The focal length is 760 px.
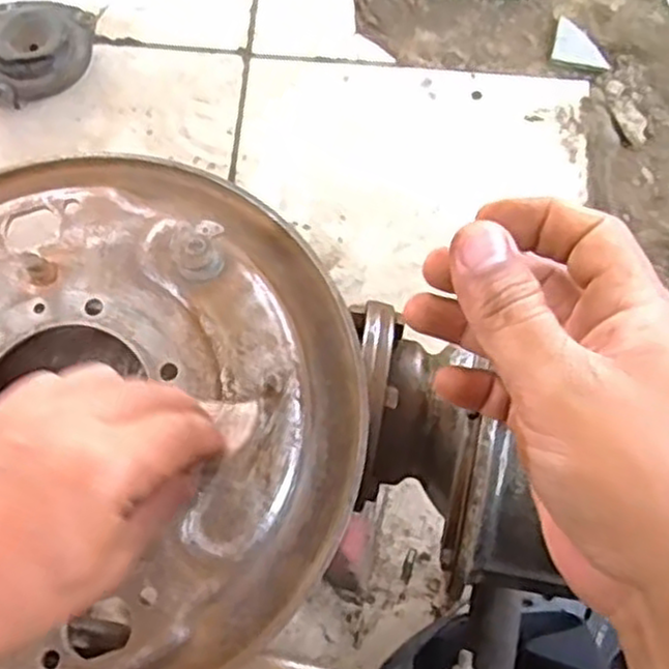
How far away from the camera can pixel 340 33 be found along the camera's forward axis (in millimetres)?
911

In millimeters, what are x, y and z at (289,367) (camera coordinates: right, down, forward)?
(-23, 17, 388)

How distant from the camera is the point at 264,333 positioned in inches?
15.56

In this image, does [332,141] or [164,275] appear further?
[332,141]

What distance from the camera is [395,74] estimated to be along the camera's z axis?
2.944ft

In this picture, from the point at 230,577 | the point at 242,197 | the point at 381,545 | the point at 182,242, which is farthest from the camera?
the point at 381,545

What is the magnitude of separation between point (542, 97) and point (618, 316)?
71.9cm

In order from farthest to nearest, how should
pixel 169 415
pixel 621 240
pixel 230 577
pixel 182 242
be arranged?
pixel 182 242 → pixel 230 577 → pixel 169 415 → pixel 621 240

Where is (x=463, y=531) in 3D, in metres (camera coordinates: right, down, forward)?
(0.064, 0.098, 0.378)

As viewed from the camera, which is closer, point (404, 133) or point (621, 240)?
point (621, 240)

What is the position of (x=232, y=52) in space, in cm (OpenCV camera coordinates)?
(-12.1, -33.3, 90.1)

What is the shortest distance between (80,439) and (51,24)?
2.434ft

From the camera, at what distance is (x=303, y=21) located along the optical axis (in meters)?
0.915

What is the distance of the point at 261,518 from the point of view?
36.2cm

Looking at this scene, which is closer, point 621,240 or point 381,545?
point 621,240

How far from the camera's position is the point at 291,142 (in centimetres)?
86.4

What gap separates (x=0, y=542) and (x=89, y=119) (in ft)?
2.350

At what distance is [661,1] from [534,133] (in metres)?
0.248

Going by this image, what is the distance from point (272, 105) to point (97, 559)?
707 mm

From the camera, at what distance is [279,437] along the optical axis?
1.225 ft

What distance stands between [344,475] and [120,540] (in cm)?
13.4

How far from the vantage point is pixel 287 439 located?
374 millimetres

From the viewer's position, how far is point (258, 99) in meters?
0.881
